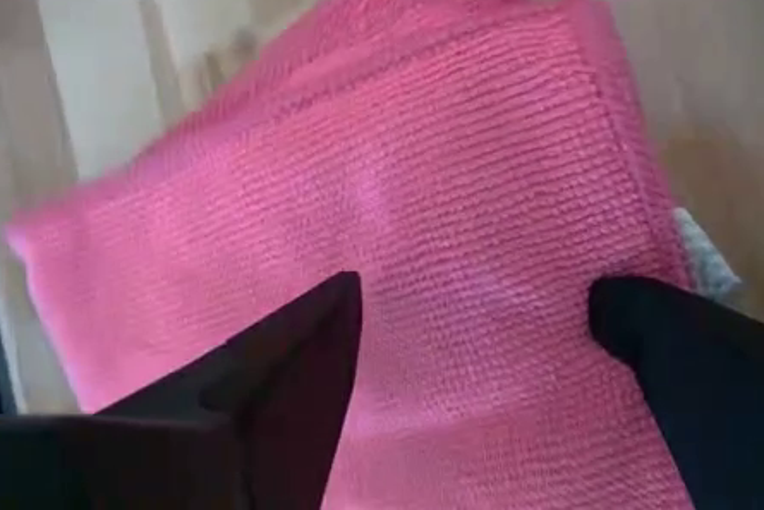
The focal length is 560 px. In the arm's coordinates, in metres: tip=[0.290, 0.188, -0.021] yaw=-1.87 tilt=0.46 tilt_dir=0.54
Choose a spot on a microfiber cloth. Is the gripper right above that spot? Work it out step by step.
Microfiber cloth: pixel (419, 218)
Going straight down, the gripper lands at: (501, 294)
Gap right in the image ≈ -0.012 m
Gap up in the image ≈ 0.015 m
Image right, in the arm's axes = (cos(yaw), sin(yaw)) = (cos(-1.87), sin(-1.87)) = (-0.295, -0.956)
Image up, in the arm's axes = (-sin(yaw), cos(yaw)) = (0.956, -0.295)
Move = gap right × image right + gap up × image up = -0.012 × (-0.295, -0.956) + 0.015 × (0.956, -0.295) = (0.018, 0.007) m
Goal = tip + move = (0.290, 0.188) + (0.018, 0.007) = (0.308, 0.195) m
Length of the move = √(0.018² + 0.007²) = 0.019 m
Lined up (within 0.02 m)? 0.019 < 0.02, so yes
